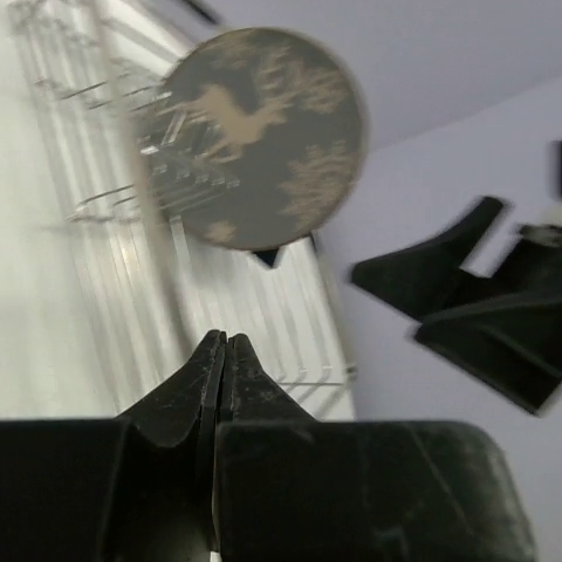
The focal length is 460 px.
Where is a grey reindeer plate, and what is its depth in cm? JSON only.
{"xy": [275, 108], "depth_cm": 43.8}
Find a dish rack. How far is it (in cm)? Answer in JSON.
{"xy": [138, 301], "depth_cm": 40.2}
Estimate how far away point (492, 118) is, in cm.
87.5
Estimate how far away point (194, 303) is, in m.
0.476
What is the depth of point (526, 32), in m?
0.712
